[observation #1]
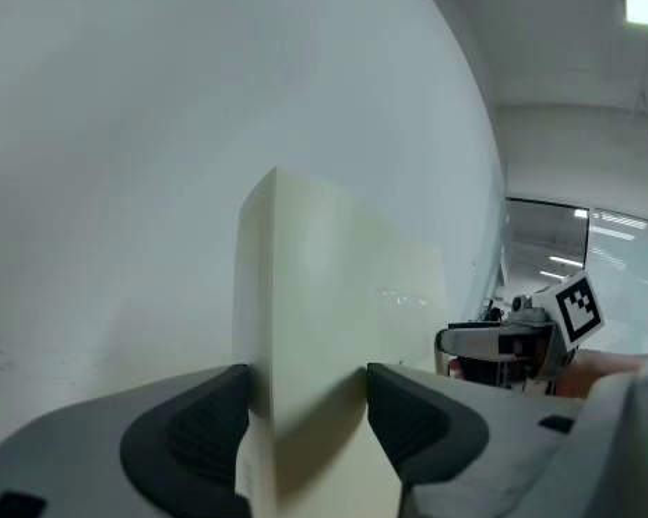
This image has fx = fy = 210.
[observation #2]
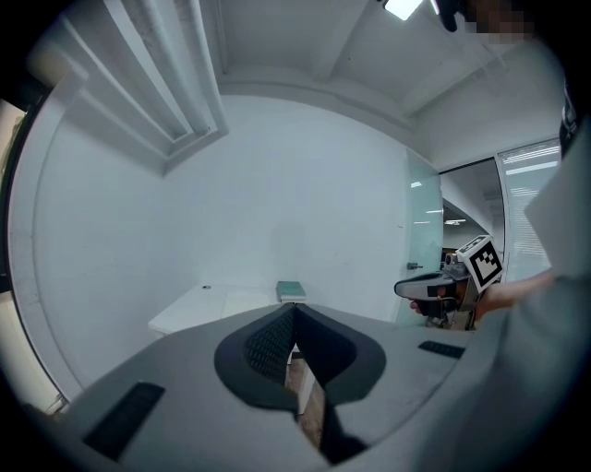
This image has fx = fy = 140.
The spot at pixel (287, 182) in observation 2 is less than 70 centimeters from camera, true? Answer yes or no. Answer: no
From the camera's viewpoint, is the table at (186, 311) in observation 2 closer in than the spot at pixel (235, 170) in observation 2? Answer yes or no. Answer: yes
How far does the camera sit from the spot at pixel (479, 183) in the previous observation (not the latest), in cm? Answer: Looks like 114.8 centimeters.
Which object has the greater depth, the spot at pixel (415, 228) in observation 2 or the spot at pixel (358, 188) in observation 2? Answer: That would be the spot at pixel (415, 228) in observation 2.
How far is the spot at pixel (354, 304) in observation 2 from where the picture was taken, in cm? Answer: About 125.4 centimeters.
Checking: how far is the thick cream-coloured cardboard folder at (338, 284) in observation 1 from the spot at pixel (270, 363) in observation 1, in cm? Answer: The distance is about 4.9 centimeters.
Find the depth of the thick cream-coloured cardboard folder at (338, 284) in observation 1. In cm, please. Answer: Looks like 10.4 centimeters.
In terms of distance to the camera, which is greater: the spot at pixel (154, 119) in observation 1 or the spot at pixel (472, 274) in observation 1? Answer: That's the spot at pixel (472, 274) in observation 1.
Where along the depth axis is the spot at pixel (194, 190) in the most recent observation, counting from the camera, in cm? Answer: Somewhere near 94.2 centimeters.
